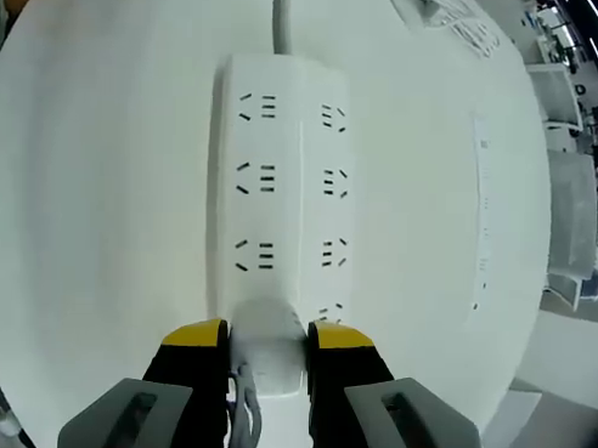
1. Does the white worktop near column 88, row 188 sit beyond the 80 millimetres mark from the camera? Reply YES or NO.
YES.
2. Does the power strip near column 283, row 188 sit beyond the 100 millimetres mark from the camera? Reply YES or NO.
YES.
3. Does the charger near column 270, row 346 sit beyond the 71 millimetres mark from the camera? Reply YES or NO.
YES.
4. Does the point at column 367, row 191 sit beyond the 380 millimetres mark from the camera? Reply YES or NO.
NO.
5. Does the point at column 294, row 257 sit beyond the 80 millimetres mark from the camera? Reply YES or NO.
YES.
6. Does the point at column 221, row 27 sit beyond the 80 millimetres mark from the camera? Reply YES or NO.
YES.
